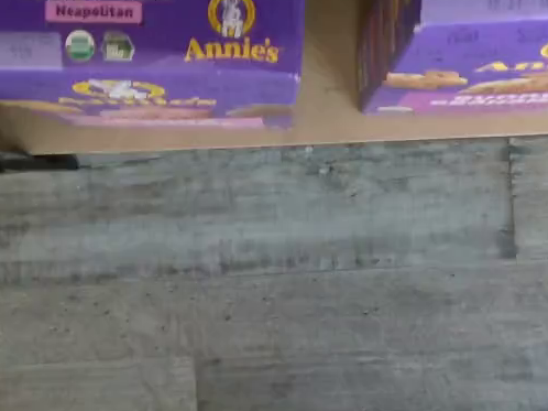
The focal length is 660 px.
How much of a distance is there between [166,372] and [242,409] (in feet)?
0.204

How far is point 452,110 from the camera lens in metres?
0.398

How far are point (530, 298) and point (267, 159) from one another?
8.59 inches

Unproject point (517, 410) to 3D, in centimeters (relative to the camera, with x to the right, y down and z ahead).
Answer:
(17.7, 14.9, 48.0)

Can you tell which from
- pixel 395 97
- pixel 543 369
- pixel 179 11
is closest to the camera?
pixel 179 11

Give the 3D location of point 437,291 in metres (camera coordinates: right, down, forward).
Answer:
(0.120, 0.063, 0.486)

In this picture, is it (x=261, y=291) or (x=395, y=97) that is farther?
(x=261, y=291)

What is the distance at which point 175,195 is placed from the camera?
1.626 feet

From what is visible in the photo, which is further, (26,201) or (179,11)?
(26,201)

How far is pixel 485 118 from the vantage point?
418 mm

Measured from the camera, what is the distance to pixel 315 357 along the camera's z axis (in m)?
0.487

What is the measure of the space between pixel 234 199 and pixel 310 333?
0.114 m

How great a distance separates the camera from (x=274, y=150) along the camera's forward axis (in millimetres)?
494

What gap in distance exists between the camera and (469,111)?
40.3 centimetres

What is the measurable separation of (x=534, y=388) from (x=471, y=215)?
13.3 centimetres

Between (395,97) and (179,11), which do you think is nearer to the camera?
(179,11)

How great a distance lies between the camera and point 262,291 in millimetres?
490

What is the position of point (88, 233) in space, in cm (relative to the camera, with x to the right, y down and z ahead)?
(-13.8, 2.0, 49.7)

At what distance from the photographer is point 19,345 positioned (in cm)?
49.6

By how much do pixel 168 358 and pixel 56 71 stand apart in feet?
1.016

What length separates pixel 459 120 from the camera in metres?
0.420

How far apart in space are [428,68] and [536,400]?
0.308 m

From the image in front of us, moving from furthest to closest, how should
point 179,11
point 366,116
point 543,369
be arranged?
point 543,369
point 366,116
point 179,11
